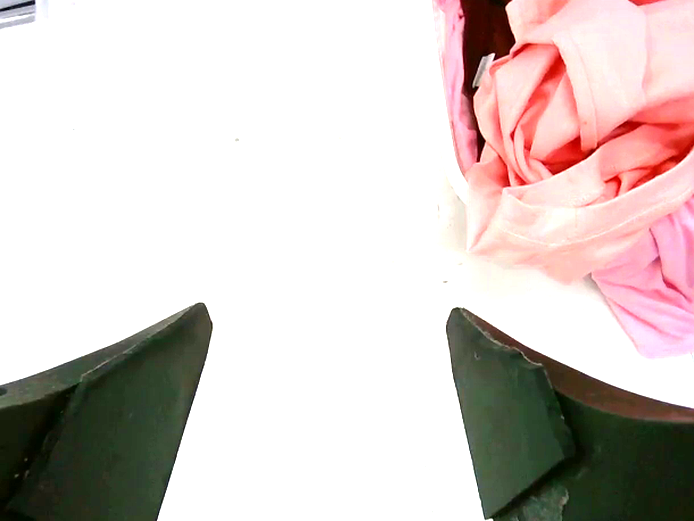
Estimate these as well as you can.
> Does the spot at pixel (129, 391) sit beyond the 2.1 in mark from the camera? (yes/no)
Yes.
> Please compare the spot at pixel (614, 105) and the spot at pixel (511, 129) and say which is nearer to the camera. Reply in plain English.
The spot at pixel (614, 105), it seems.
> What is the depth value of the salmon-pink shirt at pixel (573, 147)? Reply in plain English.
The depth is 12.2 in.
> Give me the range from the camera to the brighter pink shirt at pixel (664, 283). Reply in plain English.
Maybe 13.6 in.
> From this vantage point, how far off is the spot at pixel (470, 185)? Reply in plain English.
13.3 in or so.
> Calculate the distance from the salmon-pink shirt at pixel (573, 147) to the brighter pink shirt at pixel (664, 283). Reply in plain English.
It comes to 5.4 in.
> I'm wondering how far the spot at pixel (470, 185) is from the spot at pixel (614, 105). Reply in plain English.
That's roughly 4.1 in.
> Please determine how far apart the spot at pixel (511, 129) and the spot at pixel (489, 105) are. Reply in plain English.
Straight line: 1.6 in.
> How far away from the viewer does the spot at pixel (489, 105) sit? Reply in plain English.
Looks like 14.3 in.
